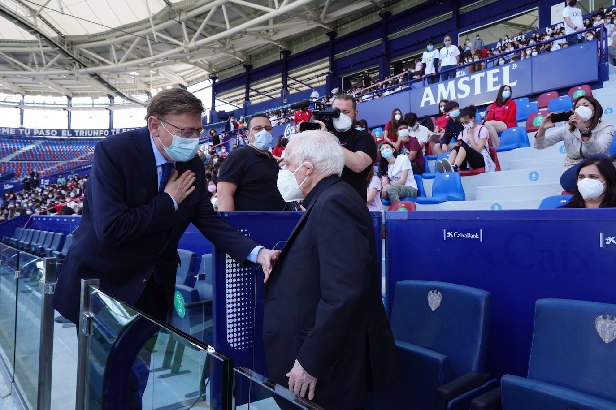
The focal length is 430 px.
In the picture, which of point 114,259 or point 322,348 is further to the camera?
point 114,259

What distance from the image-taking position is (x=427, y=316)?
2.03 m

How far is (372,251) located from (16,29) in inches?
1059

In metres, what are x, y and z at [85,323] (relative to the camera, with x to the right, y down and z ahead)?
(-0.87, 0.47, 1.71)

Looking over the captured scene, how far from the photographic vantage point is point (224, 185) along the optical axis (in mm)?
2600

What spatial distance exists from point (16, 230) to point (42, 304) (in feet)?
40.6

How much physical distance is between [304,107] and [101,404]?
6.22 feet

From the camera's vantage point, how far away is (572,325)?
157cm

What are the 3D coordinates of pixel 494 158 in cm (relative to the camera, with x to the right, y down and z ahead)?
(251, -62, 585)

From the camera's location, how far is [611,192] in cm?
222

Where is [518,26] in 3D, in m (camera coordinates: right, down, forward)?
(7.06, -6.00, 14.58)

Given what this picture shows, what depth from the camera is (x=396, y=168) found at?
5480 millimetres

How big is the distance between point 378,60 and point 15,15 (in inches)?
607

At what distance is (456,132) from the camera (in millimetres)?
6895

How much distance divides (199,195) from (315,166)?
1.89ft

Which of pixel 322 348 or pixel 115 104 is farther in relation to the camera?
pixel 115 104

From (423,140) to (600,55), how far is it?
3.41 meters

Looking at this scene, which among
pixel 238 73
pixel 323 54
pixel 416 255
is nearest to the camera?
pixel 416 255

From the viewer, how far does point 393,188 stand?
5199 millimetres

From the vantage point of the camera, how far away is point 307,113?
257 cm

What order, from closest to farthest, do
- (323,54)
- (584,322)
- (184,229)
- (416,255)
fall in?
(584,322) < (184,229) < (416,255) < (323,54)

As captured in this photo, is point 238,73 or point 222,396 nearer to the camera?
point 222,396

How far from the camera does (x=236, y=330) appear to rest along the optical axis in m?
1.88
